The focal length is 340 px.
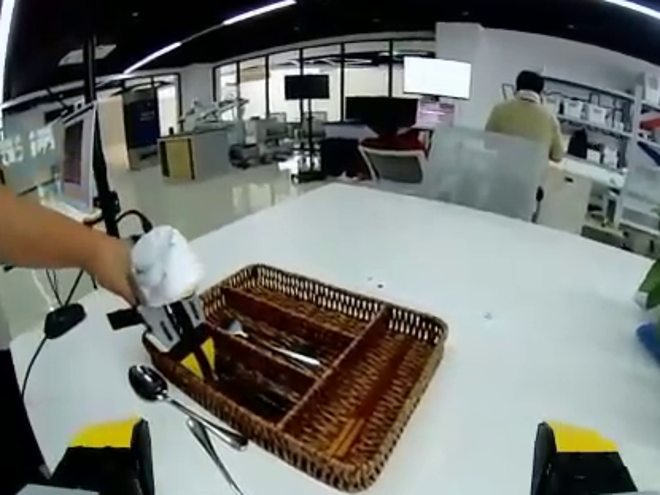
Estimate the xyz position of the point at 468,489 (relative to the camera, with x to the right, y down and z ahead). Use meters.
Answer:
(0.139, 0.238, 0.249)

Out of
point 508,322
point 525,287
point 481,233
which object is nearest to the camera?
point 508,322

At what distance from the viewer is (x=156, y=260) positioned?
0.285m

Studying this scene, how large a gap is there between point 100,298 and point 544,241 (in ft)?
3.913

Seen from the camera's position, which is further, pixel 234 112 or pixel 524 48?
pixel 234 112

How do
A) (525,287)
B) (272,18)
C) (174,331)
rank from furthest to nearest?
1. (272,18)
2. (525,287)
3. (174,331)

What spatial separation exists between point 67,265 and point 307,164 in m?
5.039

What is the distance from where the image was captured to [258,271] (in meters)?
0.589

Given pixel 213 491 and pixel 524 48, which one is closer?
pixel 213 491

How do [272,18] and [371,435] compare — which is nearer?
[371,435]

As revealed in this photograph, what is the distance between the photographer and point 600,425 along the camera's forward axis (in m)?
0.285

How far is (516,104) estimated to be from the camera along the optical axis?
1797 millimetres

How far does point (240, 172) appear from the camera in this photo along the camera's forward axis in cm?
541.9

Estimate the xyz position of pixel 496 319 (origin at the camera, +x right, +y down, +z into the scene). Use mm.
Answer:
(291, 120, 524)

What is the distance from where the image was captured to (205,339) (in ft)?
1.306

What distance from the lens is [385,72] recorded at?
5417 millimetres

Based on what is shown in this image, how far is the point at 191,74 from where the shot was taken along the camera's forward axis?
587.3 cm

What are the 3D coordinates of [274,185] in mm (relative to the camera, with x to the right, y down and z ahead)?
(-769, -869, 4570)

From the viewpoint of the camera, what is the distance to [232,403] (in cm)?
30.9

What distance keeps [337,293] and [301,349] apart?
112 mm

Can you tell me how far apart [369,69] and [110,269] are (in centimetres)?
621.9

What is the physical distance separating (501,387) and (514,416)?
0.052 metres

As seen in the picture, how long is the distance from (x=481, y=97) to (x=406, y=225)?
4.699 m
